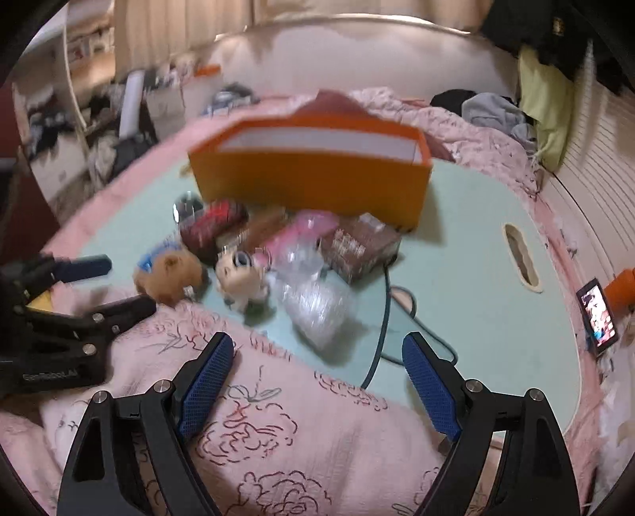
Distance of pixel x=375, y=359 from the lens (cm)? approx. 15.2 cm
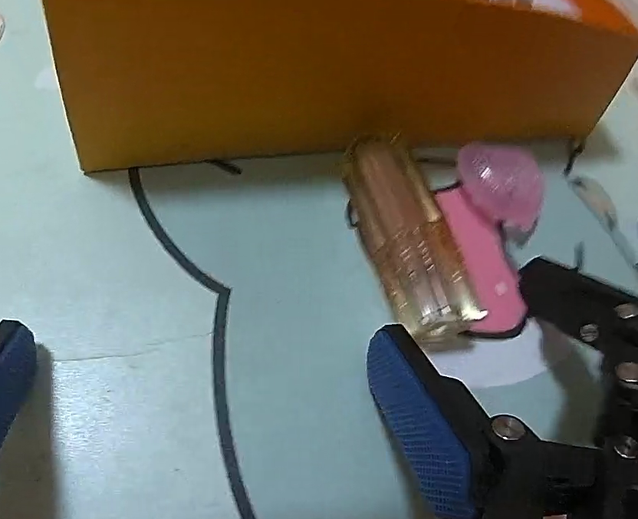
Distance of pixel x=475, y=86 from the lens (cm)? approx. 15.8 cm
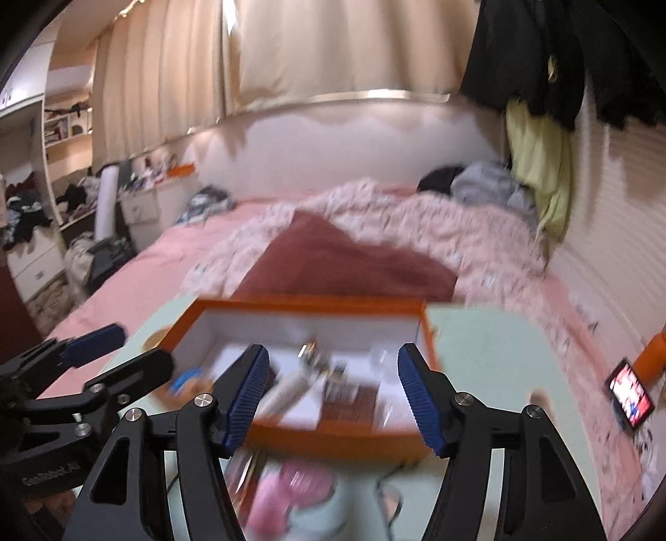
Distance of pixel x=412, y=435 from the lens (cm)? approx. 13.6 cm
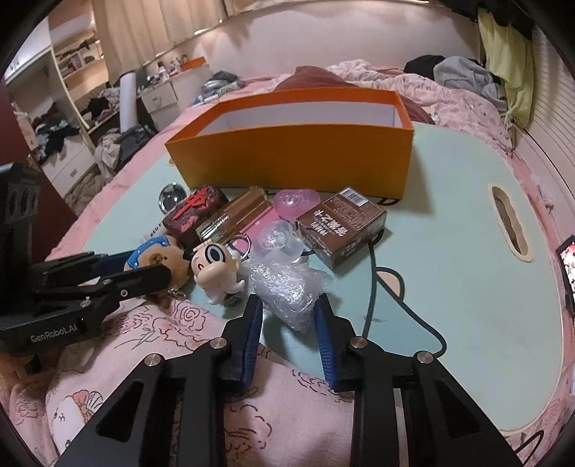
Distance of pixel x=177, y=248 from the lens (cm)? approx. 16.9 cm
